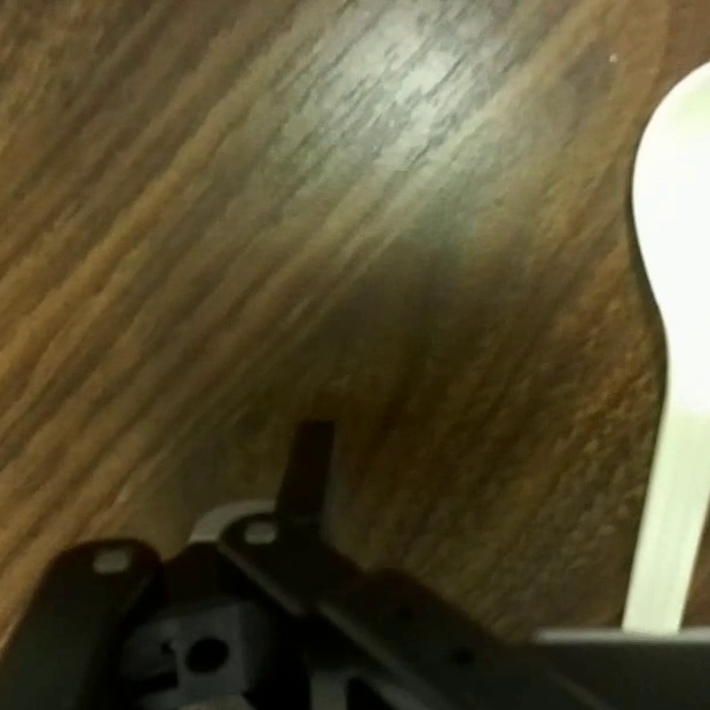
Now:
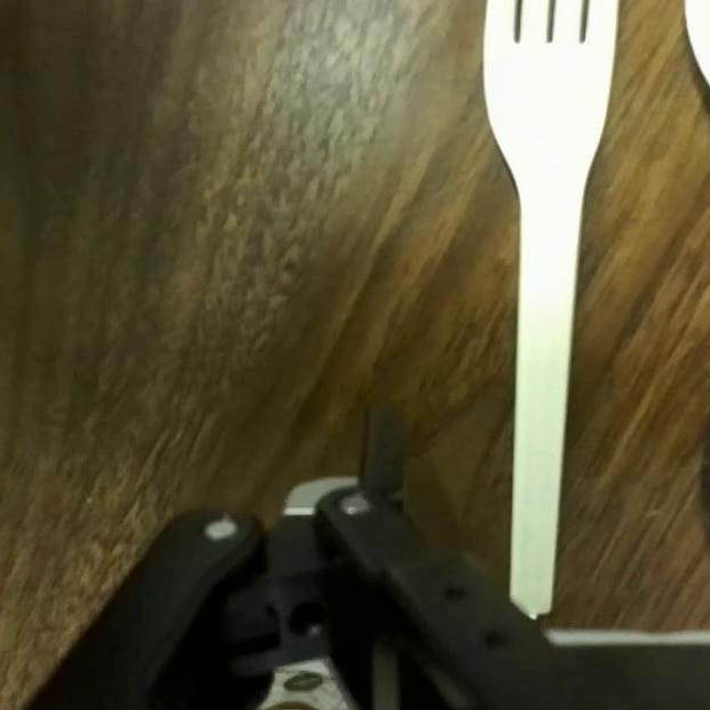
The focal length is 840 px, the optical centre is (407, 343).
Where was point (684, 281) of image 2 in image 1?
out of view
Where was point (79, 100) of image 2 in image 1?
[489, 294]
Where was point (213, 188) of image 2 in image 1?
[586, 410]
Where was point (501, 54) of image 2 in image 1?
out of view
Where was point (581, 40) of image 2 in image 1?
out of view
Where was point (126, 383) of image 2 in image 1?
[435, 567]
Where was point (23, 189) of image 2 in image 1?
[403, 360]
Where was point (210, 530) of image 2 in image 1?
on the gripper
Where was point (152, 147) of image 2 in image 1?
[543, 356]
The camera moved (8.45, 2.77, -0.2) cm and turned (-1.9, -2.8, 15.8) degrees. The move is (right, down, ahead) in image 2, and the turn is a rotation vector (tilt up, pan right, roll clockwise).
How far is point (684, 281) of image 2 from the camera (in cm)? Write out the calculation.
Same point in image 1: out of view, so can't triangulate
Estimated depth ≈ 17.3 cm
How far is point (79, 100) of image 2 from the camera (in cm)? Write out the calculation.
Same point in image 1: (489, 294)
Lens distortion: small
Corrected for the turn = (489, 294) rotated by (1.9, 2.8, -15.8) degrees = (510, 240)
Disparity in x = 510 - 79 = 431 px
Pixels from centre = 510 - 407 = 103 px
Depth = (focal length × move right - pixels from centre × move ahead) / disparity = (840 × 8.45 - 103 × (-0.2)) / 431 = (7098 - (-20.6)) / 431 = 7118.6 / 431 = 16.5 cm
